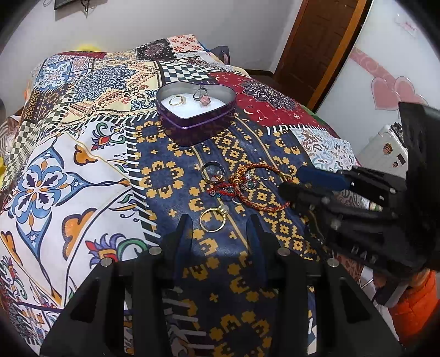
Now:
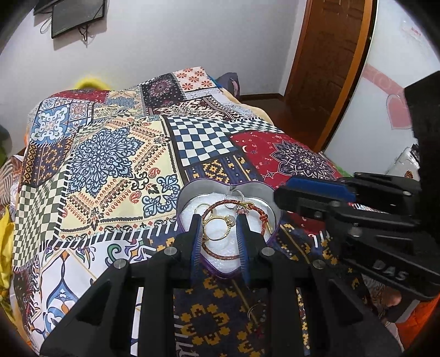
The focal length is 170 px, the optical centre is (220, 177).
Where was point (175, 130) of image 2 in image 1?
[163, 66]
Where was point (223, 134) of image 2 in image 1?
[202, 71]
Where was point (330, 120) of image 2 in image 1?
[314, 95]
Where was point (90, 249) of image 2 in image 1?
[82, 128]
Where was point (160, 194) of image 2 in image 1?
[145, 98]
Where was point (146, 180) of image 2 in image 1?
[136, 91]
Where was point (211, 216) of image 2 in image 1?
[181, 101]
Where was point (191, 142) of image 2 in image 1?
[175, 73]
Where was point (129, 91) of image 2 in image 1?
[126, 52]
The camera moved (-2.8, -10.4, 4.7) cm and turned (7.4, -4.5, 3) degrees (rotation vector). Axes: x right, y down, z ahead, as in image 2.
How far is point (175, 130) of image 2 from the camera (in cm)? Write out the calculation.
Match in image 1: (163, 66)
Lens distortion: too large to triangulate
Estimated depth ≈ 25.7 cm
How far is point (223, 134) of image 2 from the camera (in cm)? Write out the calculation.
Match in image 1: (202, 71)
Lens distortion: too large to triangulate
Estimated depth ≈ 28.1 cm
